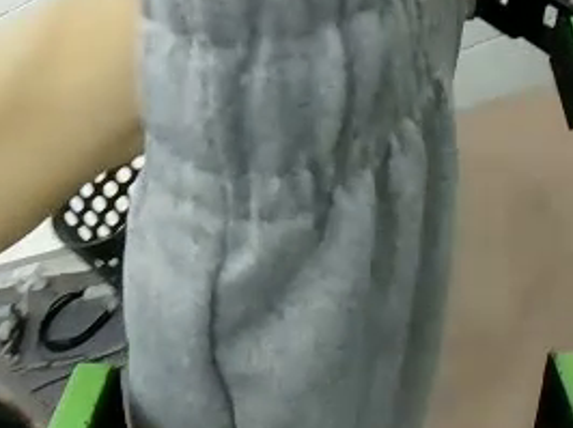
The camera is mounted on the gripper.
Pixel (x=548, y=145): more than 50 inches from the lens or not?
Nope
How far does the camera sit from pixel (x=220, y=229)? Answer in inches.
4.4 inches
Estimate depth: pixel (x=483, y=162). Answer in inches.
30.2 inches
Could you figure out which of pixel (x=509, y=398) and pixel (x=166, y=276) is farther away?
Pixel (x=509, y=398)
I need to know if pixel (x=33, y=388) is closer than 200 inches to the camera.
Yep
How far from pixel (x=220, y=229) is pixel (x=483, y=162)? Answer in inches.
27.2 inches
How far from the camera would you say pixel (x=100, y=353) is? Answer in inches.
91.7 inches
